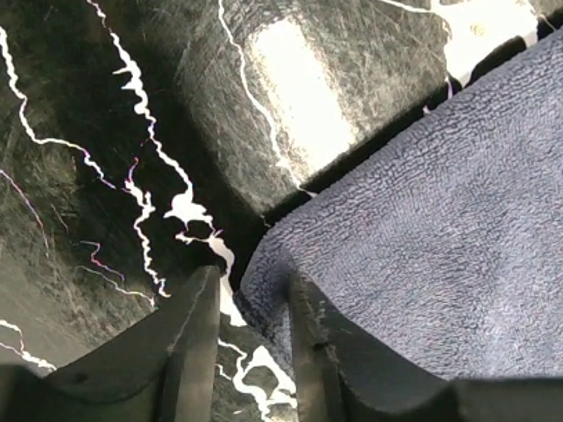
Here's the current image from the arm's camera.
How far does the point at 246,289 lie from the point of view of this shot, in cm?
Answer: 15.5 centimetres.
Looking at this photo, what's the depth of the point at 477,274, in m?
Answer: 0.176 metres.
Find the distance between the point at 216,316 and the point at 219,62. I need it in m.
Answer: 0.063 metres.
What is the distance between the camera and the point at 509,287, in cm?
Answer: 18.1 centimetres.
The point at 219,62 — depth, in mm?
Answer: 133 millimetres.
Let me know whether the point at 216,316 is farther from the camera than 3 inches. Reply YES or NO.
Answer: YES.
